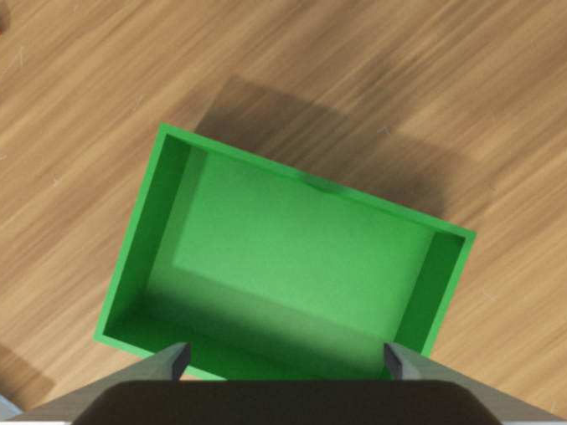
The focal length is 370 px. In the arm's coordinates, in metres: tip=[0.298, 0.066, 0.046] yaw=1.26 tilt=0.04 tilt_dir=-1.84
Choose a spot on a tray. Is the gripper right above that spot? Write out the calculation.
Tray: pixel (274, 268)
Spot straight below the gripper: (293, 295)
Offset right in the picture ≈ -0.011 m
Offset up in the picture ≈ 0.014 m
Picture right, in the arm's axes = (cos(yaw), sin(yaw)) = (cos(1.26), sin(1.26)) = (0.306, 0.952)
Picture up, in the arm's axes = (-sin(yaw), cos(yaw)) = (-0.952, 0.306)
Move = offset right × picture right + offset up × picture up = -0.011 × (0.306, 0.952) + 0.014 × (-0.952, 0.306) = (-0.017, -0.006) m
New position = tip + move = (0.298, 0.066) + (-0.017, -0.006) = (0.281, 0.060) m
Length of the move = √((-0.017)² + (-0.006)²) = 0.018 m
Lined up (within 0.02 m)? 0.018 < 0.02, so yes
